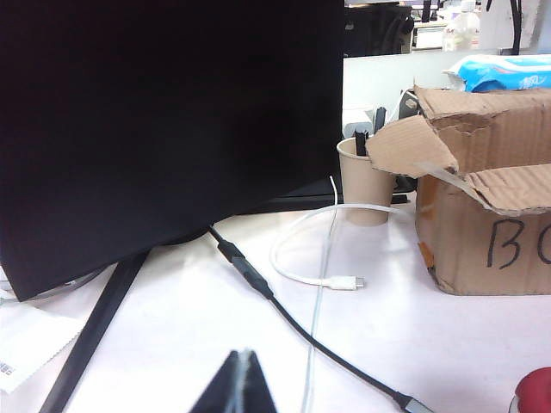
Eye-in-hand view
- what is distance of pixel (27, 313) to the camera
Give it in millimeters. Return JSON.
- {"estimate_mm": 365}
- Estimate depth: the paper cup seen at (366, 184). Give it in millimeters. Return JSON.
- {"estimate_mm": 452}
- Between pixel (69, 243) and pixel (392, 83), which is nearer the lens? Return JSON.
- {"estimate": "pixel (69, 243)"}
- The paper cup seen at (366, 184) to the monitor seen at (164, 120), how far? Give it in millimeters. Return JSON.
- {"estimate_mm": 235}
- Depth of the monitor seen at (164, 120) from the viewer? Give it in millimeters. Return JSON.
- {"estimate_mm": 336}
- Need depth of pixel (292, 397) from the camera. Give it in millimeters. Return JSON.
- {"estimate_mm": 274}
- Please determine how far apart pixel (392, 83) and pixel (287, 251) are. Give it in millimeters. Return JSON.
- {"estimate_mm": 374}
